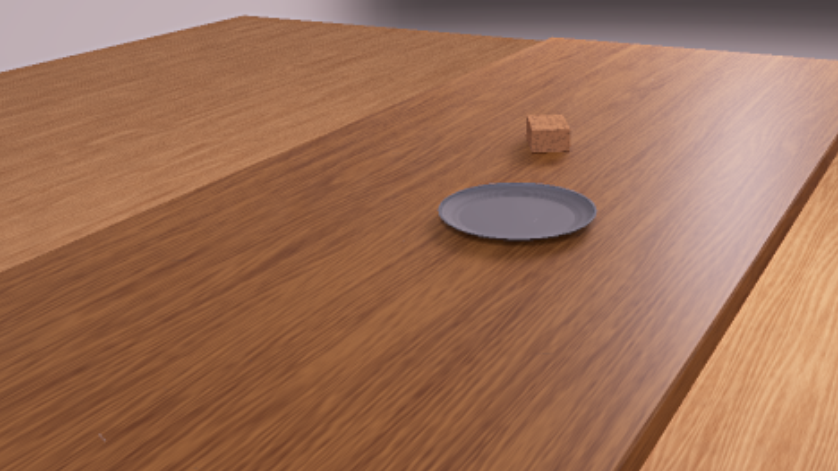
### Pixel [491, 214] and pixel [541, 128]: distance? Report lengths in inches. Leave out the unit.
8.0

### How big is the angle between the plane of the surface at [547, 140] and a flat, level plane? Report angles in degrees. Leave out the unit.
89

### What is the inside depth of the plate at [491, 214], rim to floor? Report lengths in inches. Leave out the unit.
0.3

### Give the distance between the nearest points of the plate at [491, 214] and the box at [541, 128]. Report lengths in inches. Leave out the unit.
4.9

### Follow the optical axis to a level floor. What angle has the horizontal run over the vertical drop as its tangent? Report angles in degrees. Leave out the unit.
68

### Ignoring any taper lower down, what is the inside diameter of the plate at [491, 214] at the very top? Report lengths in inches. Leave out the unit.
5.3

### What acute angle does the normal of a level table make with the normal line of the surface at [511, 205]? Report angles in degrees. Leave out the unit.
1

